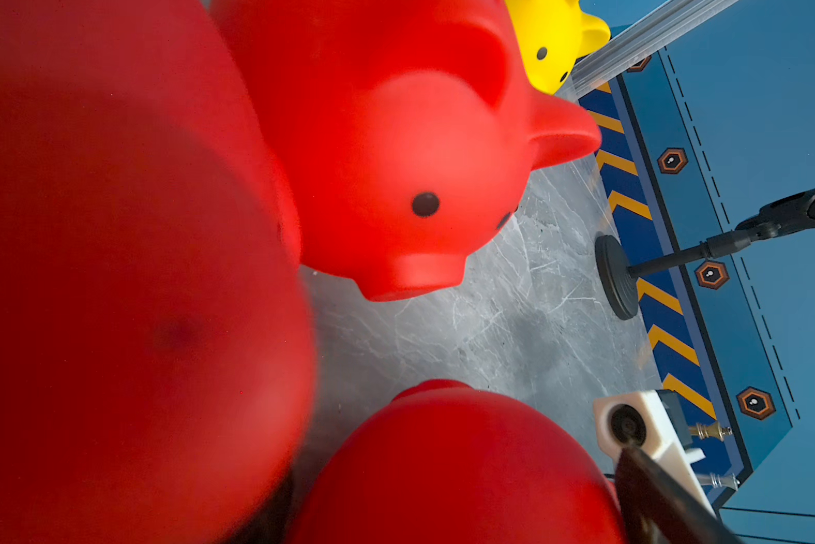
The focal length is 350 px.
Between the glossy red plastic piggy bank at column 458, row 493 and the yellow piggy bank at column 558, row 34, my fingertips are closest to the glossy red plastic piggy bank.
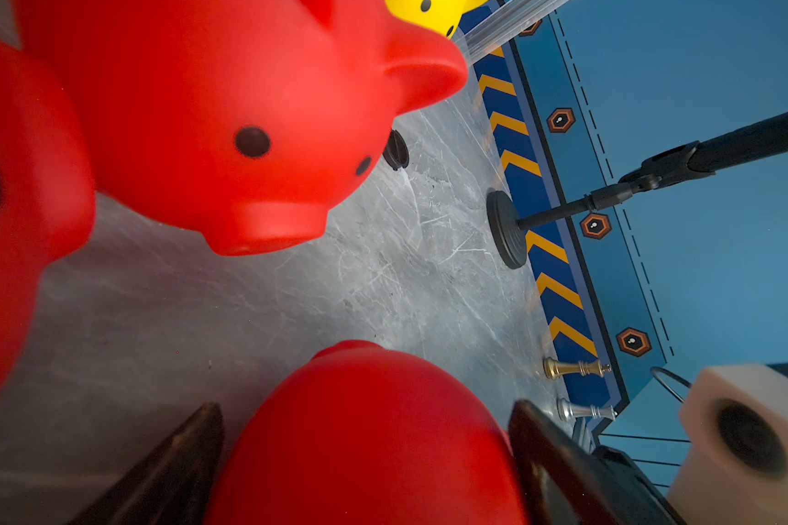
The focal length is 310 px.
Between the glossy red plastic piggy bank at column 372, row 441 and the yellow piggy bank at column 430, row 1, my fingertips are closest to the glossy red plastic piggy bank.
